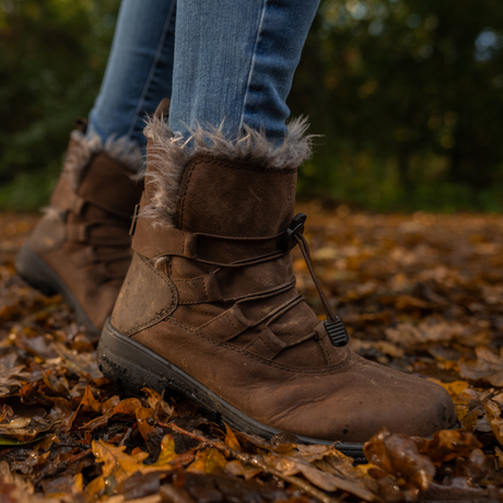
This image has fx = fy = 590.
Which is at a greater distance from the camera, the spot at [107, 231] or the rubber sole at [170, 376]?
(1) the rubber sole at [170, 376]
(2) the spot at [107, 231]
(2)
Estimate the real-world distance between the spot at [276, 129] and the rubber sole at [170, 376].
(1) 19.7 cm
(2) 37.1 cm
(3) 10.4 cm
(1)
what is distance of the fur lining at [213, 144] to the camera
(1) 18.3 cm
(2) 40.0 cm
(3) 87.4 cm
(2)
